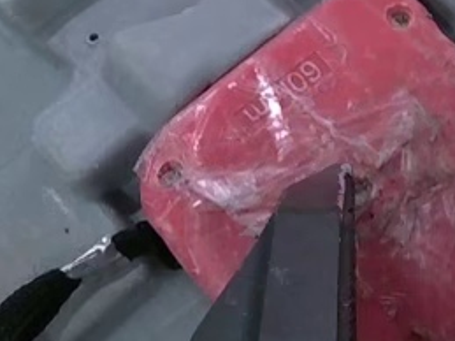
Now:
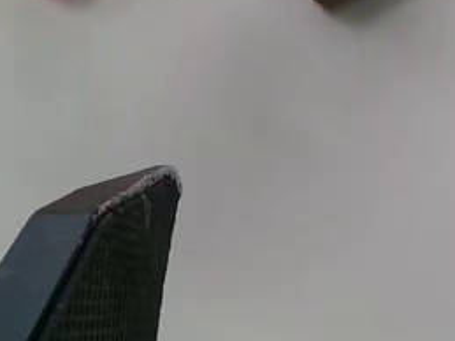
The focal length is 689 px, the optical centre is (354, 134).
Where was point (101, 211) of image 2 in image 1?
on the gripper
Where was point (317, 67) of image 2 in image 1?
out of view
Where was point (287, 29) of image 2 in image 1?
out of view
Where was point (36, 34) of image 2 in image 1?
out of view
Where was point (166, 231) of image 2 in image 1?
on the gripper
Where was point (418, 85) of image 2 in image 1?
out of view
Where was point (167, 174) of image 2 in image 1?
on the gripper
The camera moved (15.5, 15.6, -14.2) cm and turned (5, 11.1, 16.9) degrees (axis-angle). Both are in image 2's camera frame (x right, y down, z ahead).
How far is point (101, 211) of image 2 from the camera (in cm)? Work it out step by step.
Match in image 1: it moves with the camera, so can't triangulate
Depth ≈ 7.5 cm
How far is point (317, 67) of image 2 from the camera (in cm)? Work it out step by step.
Match in image 1: out of view, so can't triangulate
Depth ≈ 20.9 cm
